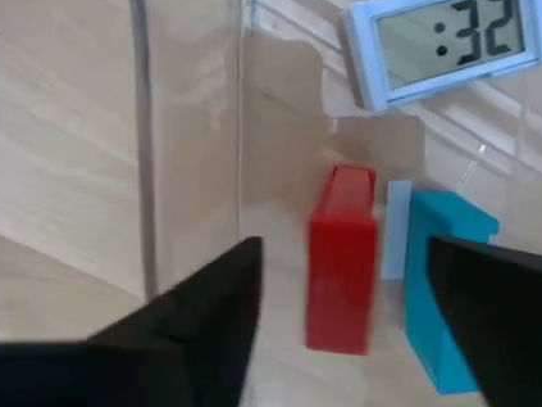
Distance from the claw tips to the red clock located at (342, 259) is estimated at 0.8 centimeters.
